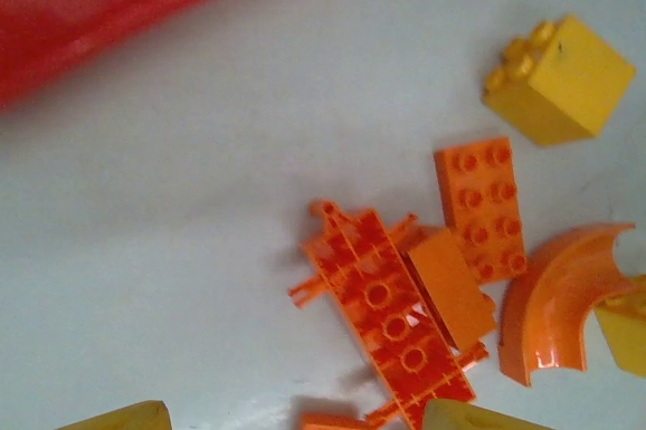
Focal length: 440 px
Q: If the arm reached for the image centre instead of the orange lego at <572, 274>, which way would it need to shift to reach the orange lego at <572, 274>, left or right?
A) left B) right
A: B) right
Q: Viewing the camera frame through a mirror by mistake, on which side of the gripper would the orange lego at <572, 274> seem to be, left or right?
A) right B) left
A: B) left
